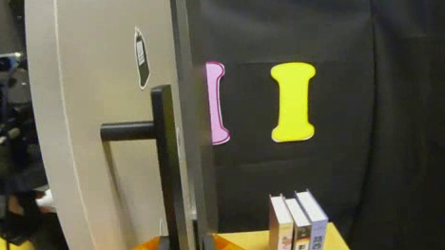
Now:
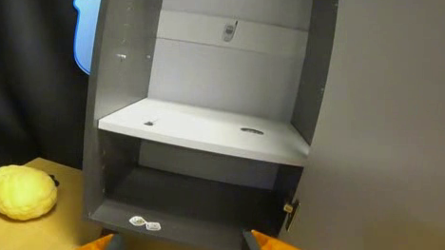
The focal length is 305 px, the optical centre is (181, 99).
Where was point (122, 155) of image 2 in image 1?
hidden
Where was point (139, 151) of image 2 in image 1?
hidden
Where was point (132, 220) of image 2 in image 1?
out of view
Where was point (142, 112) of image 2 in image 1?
hidden
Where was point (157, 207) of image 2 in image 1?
out of view
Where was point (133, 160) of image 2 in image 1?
hidden
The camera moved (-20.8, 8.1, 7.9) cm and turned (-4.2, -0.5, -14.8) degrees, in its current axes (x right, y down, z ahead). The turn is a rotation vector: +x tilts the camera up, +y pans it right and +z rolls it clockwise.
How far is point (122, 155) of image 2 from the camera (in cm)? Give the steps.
In image 1: hidden, so can't triangulate
Depth ≈ 63.7 cm
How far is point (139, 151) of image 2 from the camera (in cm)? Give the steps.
In image 1: hidden, so can't triangulate
Depth ≈ 76.5 cm
